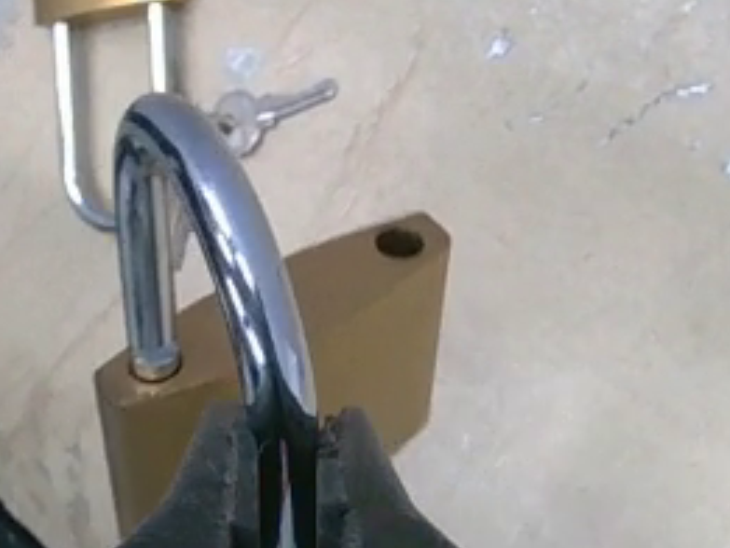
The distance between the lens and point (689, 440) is 30.7 centimetres.
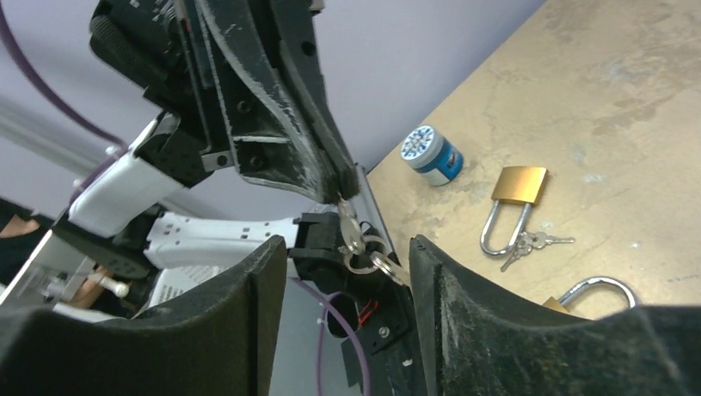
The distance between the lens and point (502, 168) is 48.7 centimetres.
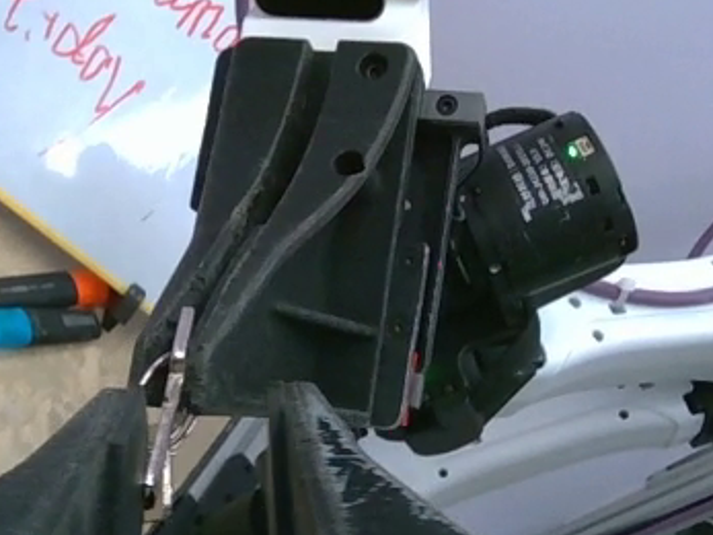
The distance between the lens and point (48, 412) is 56.3 centimetres.
